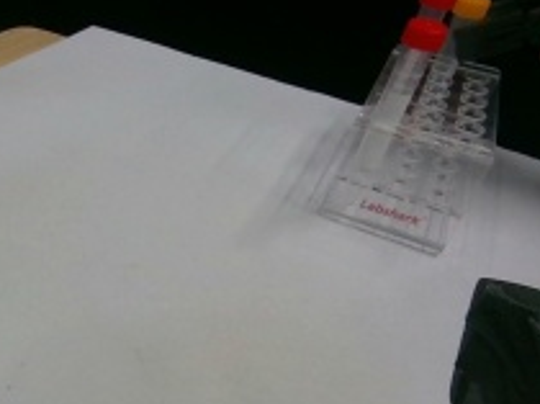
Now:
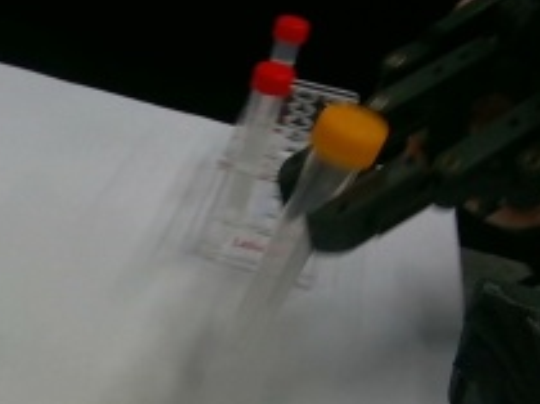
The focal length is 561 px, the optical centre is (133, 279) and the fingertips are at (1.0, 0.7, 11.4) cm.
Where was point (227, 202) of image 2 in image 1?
[358, 161]
